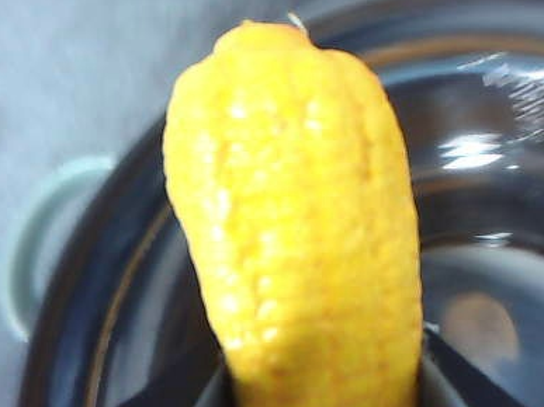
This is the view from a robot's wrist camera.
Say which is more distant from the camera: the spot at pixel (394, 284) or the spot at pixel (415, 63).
The spot at pixel (415, 63) is the more distant one.
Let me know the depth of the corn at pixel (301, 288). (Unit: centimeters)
9.8 cm from the camera.
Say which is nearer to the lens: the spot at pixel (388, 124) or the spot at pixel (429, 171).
the spot at pixel (388, 124)
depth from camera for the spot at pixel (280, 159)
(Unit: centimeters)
The depth is 9.7 cm.
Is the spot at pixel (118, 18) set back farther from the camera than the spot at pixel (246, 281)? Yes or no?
Yes
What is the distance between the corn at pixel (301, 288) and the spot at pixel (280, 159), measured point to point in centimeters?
It's about 2.0 cm.
